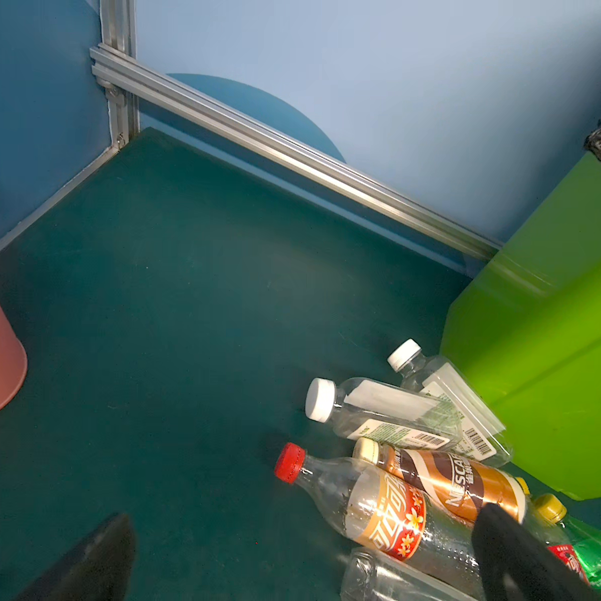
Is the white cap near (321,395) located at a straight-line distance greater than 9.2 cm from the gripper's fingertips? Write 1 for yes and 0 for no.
1
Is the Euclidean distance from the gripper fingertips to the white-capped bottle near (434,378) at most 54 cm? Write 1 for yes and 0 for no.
1
